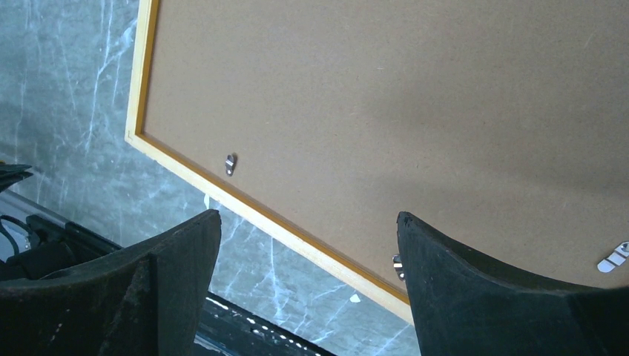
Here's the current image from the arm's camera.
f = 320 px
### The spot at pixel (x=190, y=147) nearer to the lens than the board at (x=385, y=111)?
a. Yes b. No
b

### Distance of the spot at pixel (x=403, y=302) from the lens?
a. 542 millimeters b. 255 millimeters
b

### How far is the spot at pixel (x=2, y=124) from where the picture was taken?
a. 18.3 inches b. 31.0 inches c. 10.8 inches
a

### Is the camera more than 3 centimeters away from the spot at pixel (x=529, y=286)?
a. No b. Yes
b

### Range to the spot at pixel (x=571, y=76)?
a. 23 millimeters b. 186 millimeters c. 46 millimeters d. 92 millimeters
b

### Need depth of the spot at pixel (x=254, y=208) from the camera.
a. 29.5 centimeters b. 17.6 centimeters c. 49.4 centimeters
a

